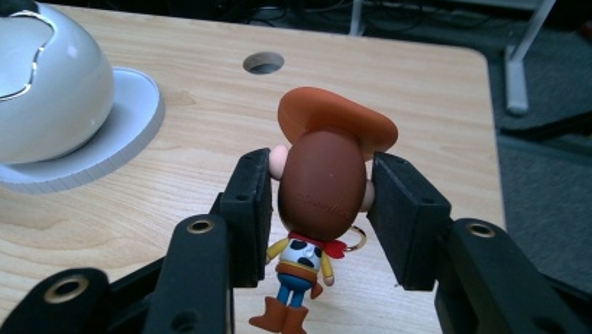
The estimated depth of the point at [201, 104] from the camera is 33 cm.
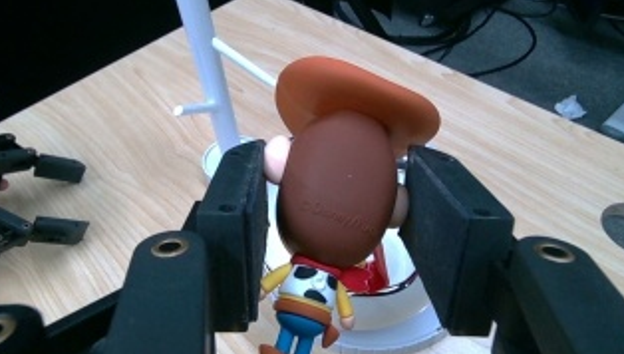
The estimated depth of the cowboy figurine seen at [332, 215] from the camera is 8 cm.
